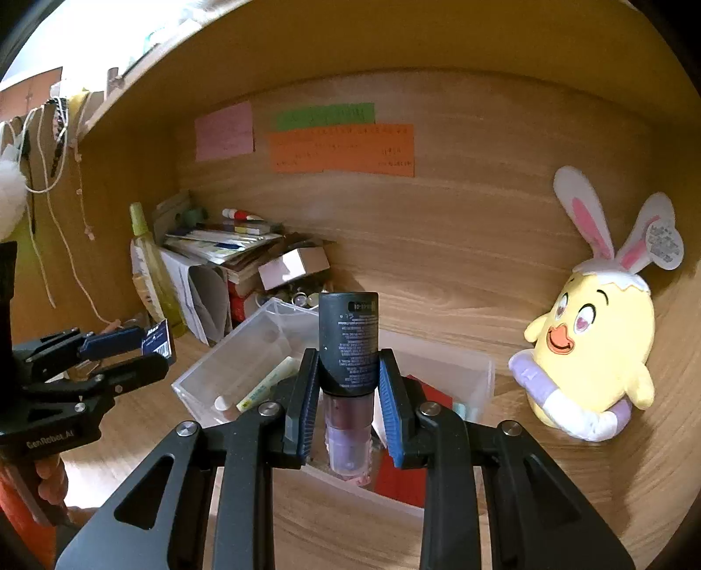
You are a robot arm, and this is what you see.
The small bottle near (348, 333) vs the bin near (478, 356): is the first one nearer the camera?
yes
The box near (157, 339) vs the point at (149, 258): is the first one nearer the camera?
yes
distance from camera to the point at (320, 229)? Reply in plain English.
The camera is 38.0 cm from the point at (320, 229).
Looking at this photo, what's the depth of the point at (353, 400)? Reply in plain English.
That's 10.4 cm.
How far off is the box near (157, 339) from the bin near (478, 356)? Reply in plain English.
Straight line: 27.5 cm.
